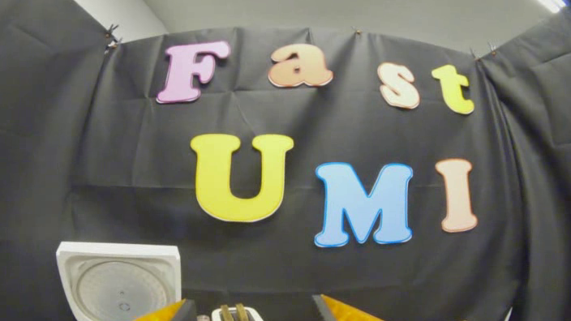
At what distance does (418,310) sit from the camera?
715mm

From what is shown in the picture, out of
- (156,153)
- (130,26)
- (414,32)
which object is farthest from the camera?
(414,32)

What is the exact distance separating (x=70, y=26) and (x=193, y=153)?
36.07 inches

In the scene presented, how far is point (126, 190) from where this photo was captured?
0.83 m

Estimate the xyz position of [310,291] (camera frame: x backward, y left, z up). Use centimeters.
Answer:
(-78.8, -9.9, -50.9)

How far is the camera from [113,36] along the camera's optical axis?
1037mm

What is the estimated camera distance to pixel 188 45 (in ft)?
3.46

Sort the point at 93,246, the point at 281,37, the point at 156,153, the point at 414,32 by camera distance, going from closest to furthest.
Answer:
1. the point at 93,246
2. the point at 156,153
3. the point at 281,37
4. the point at 414,32

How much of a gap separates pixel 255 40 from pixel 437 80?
873mm

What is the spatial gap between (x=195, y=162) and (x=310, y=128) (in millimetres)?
438

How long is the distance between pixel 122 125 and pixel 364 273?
1140 millimetres

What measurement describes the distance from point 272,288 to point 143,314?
1.595 ft

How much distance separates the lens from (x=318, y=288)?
79.1cm

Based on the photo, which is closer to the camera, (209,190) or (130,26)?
(209,190)

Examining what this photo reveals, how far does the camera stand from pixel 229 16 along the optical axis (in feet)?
7.89

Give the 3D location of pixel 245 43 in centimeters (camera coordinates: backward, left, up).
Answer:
(-107.0, 16.5, 61.6)

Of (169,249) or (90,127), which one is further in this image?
(90,127)

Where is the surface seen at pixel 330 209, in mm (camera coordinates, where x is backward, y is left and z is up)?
(-852, -155, -185)

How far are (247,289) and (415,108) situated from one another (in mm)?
1029

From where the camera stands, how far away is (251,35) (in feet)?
3.58

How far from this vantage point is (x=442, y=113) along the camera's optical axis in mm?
965

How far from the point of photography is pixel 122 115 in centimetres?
92.1

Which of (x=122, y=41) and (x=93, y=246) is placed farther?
(x=122, y=41)
